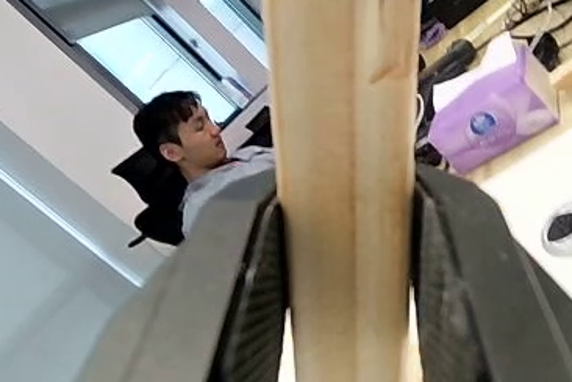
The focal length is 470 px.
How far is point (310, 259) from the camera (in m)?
0.085
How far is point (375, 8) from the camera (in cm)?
7.3
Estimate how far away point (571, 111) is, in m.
0.461
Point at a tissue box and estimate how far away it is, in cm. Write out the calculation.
Position in the image: (499, 104)
Edges: (464, 76), (518, 145)
Span in the image = √((518 − 464)² + (145 − 76)²) = 88 px
Actual span ≈ 9.7 cm
Distance from the camera = focal length × actual span ÷ span in the image = 470 × 9.7 ÷ 88 = 51.8 cm
